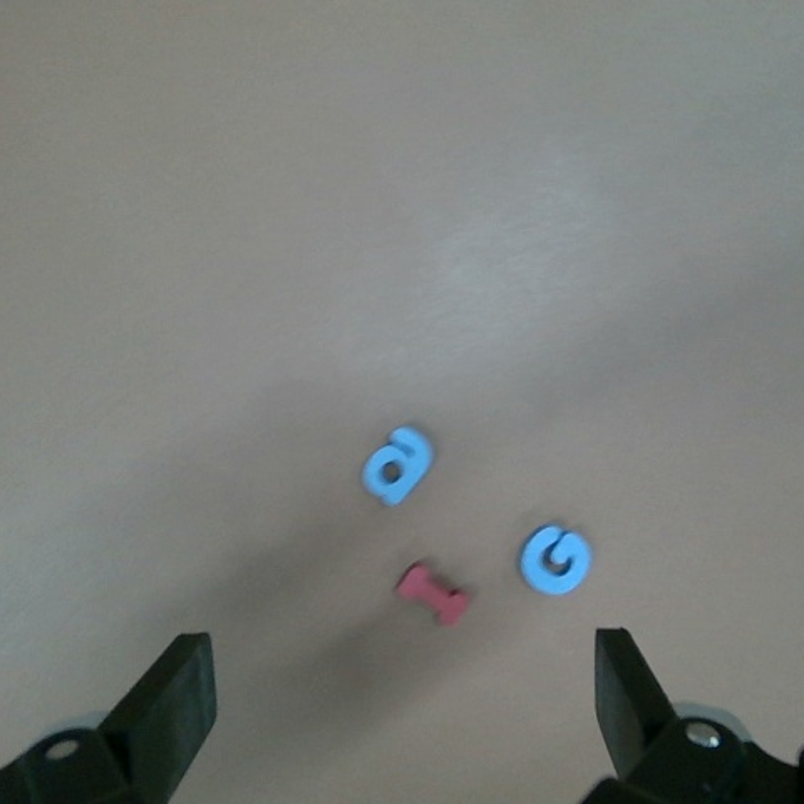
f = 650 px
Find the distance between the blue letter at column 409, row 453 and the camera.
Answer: Depth: 29.9 cm.
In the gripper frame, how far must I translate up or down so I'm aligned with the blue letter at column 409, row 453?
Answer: About 2.2 cm up.
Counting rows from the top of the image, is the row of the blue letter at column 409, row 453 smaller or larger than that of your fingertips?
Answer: The row number is smaller for the blue letter at column 409, row 453.
